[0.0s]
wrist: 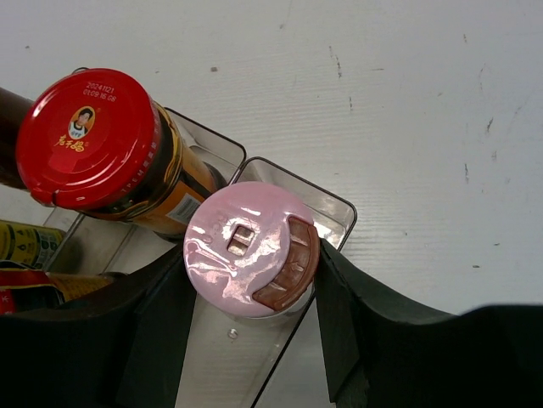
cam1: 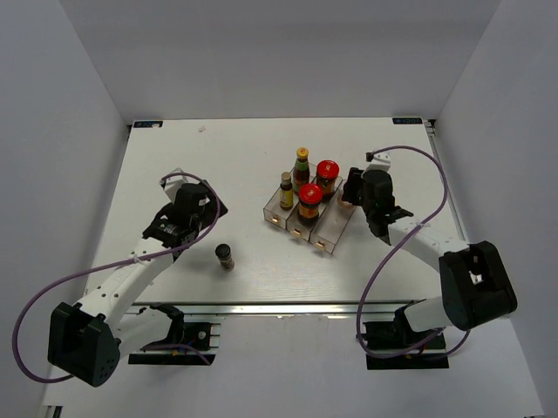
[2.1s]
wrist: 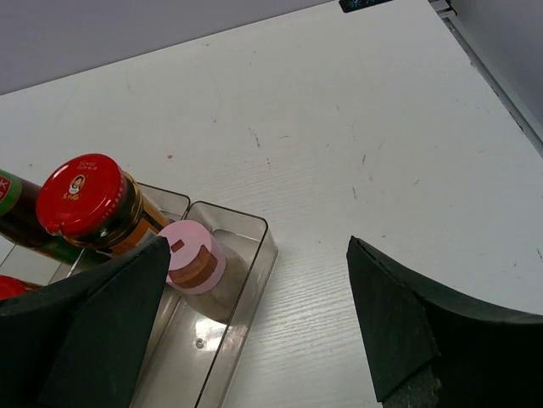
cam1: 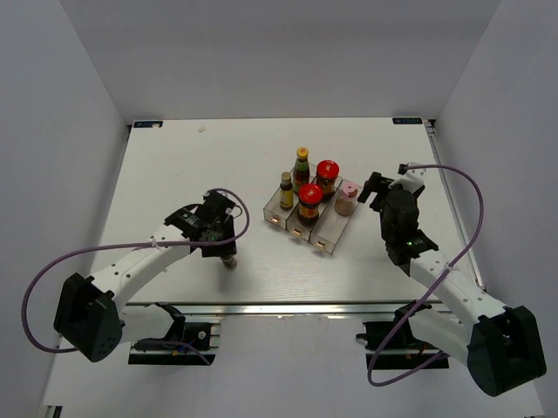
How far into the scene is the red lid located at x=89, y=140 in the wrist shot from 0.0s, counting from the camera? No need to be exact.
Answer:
around 139 mm
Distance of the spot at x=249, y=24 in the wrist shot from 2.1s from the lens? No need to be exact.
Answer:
around 508 mm
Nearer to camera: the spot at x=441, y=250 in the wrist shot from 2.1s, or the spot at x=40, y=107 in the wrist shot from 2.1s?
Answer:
the spot at x=441, y=250 in the wrist shot from 2.1s
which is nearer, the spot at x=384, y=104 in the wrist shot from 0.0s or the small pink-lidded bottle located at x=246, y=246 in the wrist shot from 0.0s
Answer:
the small pink-lidded bottle located at x=246, y=246 in the wrist shot from 0.0s
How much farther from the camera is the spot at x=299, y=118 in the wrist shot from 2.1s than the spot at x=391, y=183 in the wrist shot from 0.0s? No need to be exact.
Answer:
152 mm
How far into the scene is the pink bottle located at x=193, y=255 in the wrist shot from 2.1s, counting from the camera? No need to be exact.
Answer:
around 226 mm
